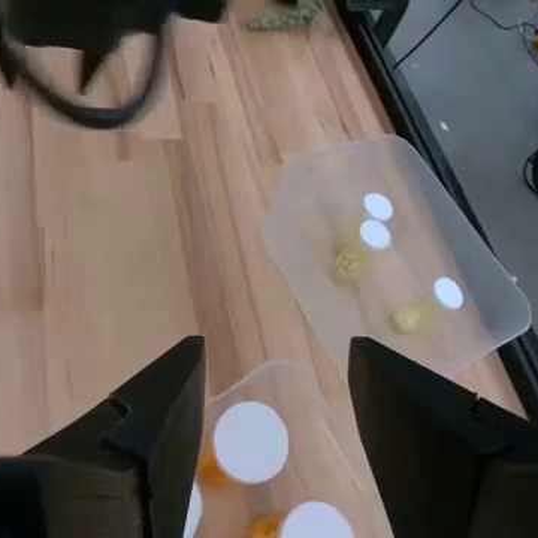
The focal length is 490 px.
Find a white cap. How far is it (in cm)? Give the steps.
Location: (251, 443)
Edge pixels: (251, 401), (251, 483)
Apparent size = 483 − 401 = 82 px
Real size ≈ 4.5 cm
Distance = focal length × real size / apparent size = 490 × 4.5 / 82 = 26.9 cm
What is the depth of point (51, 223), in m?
0.385
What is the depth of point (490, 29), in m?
2.623
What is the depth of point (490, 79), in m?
2.376
